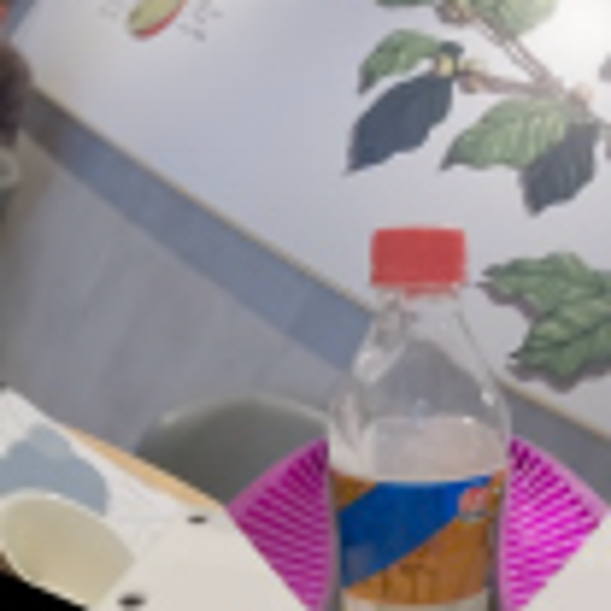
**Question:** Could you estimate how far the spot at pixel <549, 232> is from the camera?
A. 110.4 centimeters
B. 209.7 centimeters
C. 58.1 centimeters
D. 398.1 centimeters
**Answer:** A.

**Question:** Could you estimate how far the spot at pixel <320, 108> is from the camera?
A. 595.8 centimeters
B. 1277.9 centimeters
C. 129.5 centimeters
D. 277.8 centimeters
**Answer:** C.

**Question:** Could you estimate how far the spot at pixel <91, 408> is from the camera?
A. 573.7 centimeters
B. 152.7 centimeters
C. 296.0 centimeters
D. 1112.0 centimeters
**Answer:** B.

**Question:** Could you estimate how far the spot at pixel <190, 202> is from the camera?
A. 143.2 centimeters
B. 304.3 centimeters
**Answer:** A.

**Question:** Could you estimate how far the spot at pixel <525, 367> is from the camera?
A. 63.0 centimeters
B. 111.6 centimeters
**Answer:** B.

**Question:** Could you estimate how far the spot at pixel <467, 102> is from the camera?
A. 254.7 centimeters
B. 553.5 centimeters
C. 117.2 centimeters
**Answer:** C.

